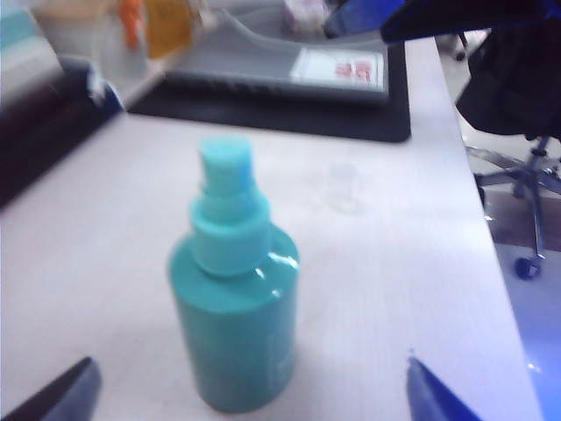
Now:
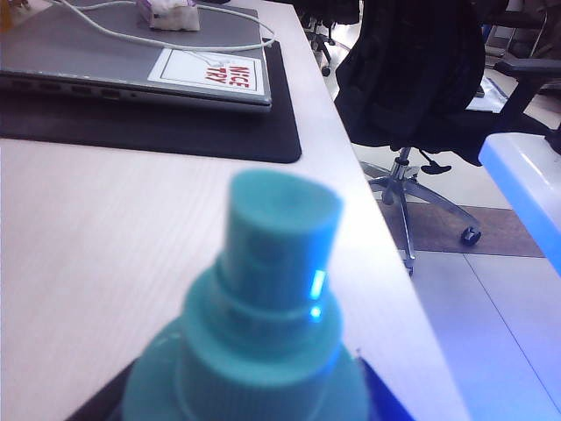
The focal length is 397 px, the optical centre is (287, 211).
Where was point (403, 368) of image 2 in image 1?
[472, 300]
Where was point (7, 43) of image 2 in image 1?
[189, 50]
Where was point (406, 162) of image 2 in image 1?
[542, 153]
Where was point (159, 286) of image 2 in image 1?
[292, 224]
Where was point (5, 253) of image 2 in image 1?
[197, 195]
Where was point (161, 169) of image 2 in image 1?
[295, 146]
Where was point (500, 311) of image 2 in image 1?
out of view
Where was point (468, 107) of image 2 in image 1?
out of view
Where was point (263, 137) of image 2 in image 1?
[378, 121]
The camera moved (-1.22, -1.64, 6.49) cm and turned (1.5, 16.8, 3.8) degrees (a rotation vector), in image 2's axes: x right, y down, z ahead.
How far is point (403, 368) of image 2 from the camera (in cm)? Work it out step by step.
Same point in image 1: (472, 300)
Lens distortion: small
With the camera's turn undone = (472, 300) rotated by (-1.5, -16.8, -3.8) degrees = (350, 295)
Parallax in y = 295 − 368 = -73 px
Pixels from centre = 295 − 211 = 84 px
Depth = (focal length × move down − pixels from centre × move ahead) / parallax = (397 × (-1.64) − 84 × 6.49) / (-73) = (-651.08 − 545.16) / (-73) = -1196.24 / (-73) = 16.4 cm
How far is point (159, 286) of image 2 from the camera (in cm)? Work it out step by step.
Same point in image 1: (292, 224)
Lens distortion: small
With the camera's turn undone = (292, 224) rotated by (-1.5, -16.8, -3.8) degrees = (174, 239)
Parallax in y = 239 − 286 = -47 px
Pixels from centre = 239 − 211 = 28 px
Depth = (focal length × move down − pixels from centre × move ahead) / parallax = (397 × (-1.64) − 28 × 6.49) / (-47) = (-651.08 − 181.72) / (-47) = -832.8 / (-47) = 17.7 cm
